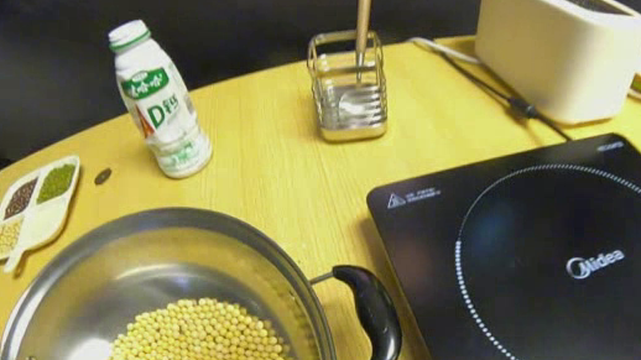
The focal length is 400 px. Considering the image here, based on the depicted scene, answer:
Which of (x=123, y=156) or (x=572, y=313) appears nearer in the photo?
(x=572, y=313)

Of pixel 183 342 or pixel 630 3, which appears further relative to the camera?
pixel 630 3

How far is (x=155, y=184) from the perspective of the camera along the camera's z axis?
0.439 m

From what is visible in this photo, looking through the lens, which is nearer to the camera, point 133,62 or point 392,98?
point 133,62

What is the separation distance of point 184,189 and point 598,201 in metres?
0.398

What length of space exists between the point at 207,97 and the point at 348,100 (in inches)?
10.62

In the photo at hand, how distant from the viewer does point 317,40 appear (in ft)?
1.467

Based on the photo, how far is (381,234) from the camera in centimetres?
26.3

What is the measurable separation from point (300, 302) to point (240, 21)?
561 millimetres

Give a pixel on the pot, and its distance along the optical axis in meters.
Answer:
(160, 338), 0.281 meters

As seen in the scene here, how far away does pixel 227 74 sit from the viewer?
0.673m

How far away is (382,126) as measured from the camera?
42.1cm

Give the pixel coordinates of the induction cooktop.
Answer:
(594, 301)

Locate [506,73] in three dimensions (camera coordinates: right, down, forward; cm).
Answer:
(23.4, -16.7, 46.2)

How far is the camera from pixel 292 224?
35.7 centimetres

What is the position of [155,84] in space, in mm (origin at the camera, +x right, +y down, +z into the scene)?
(-163, -109, 356)

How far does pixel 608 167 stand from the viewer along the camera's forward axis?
264 mm

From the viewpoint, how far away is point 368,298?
209 millimetres

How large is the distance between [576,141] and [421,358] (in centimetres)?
24.4
